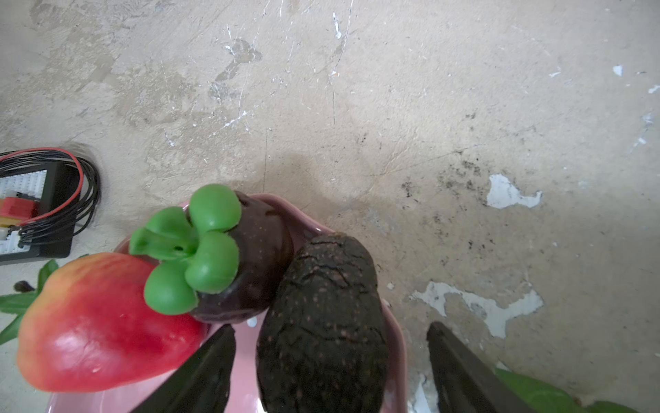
[request] If the robot collected items in top-down order as shown in the photo, which of the shiny-skinned mangosteen or the apple would be collected later?
[reply] the apple
[request] To get the shiny-skinned mangosteen sliding toward the apple, which side of it do I hit, right or left, camera view?
[reply] right
[request] Which direction should the shiny-skinned mangosteen be nudged, right or left, to bring it sideways toward the apple in the picture?
[reply] left
